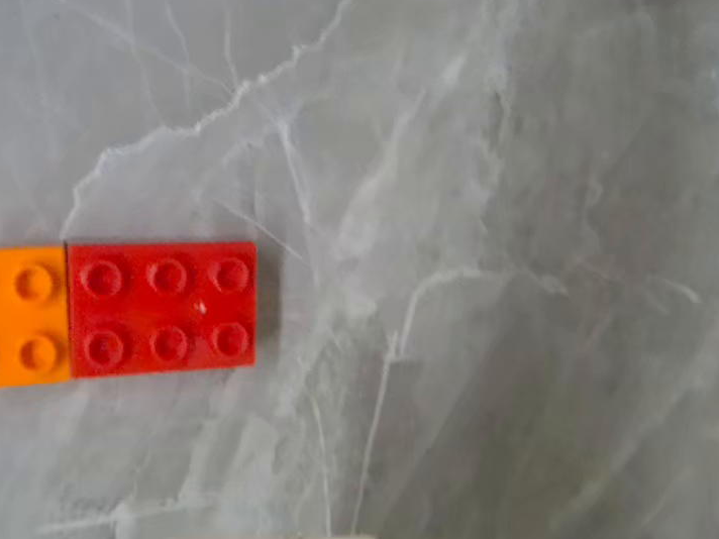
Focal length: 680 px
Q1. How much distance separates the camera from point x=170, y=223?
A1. Roughly 187mm from the viewpoint.

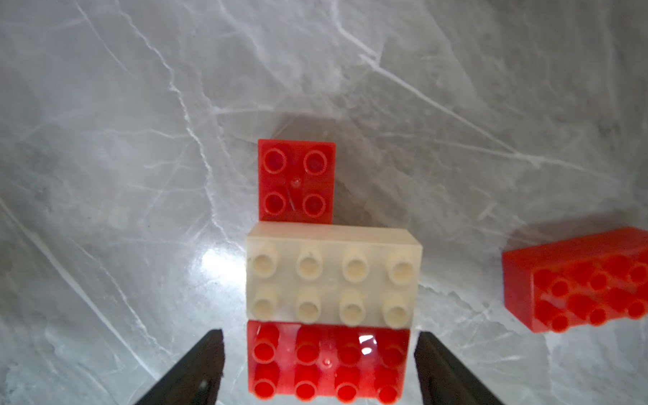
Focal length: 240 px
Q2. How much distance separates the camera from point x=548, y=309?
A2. Roughly 112mm from the viewpoint.

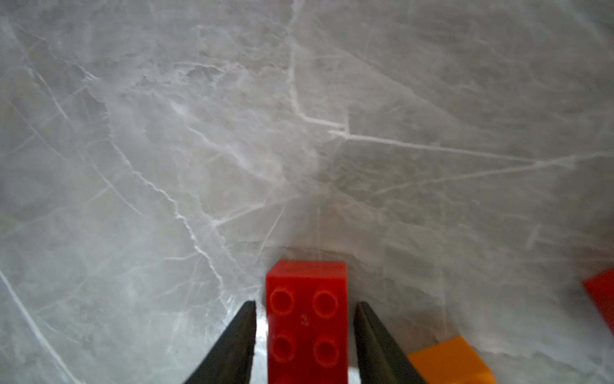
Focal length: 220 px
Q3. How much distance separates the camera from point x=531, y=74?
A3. Roughly 88mm from the viewpoint.

